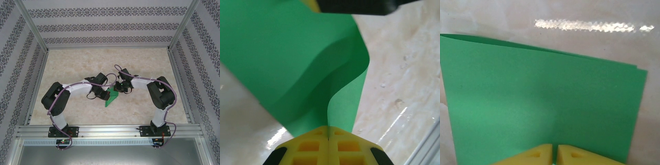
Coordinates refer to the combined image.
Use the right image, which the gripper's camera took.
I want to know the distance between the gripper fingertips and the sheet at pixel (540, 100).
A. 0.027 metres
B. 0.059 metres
A. 0.027 metres
